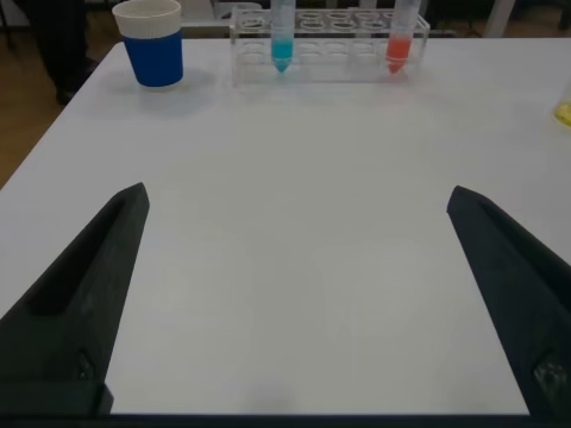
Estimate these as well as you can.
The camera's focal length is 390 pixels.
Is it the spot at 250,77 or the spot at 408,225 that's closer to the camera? spot at 408,225
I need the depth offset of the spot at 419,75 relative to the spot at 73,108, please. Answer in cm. 8.6
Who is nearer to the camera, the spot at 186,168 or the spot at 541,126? spot at 186,168
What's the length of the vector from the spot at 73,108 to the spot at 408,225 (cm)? 39.3
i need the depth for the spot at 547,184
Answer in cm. 36.0
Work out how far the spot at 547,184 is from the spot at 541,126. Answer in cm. 11.2
